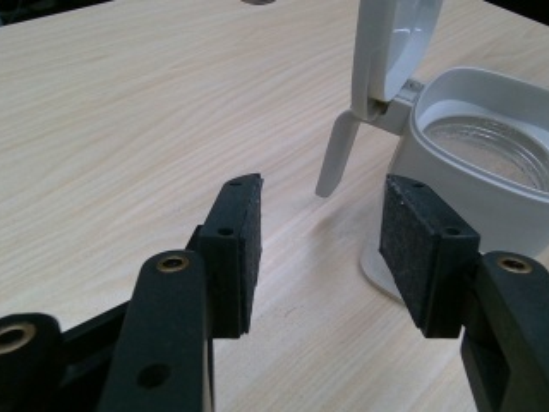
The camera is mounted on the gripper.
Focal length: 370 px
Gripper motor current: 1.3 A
Please report the distance between the lens and the spot at (35, 229). Answer in metres. Round it. Return JSON. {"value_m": 0.23}
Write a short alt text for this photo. Robot gripper near an open-lidded container
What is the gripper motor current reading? 1.3 A
What's the camera's distance to the point at pixel (90, 127)? Answer in metres. Round it. Return JSON. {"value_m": 0.30}
What distance separates the spot at (282, 199) from the camera? Answer in metres. Round it. Return JSON. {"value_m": 0.25}
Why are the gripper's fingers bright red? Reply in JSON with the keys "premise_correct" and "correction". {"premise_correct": false, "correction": "The gripper's fingers are black, not bright red."}
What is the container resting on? The container is resting on a pale surface with a wood grain.
camera-to-spot at (90, 121) minus camera-to-white container at pixel (501, 162)? Answer in metres. Round it. Return JSON. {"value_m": 0.11}
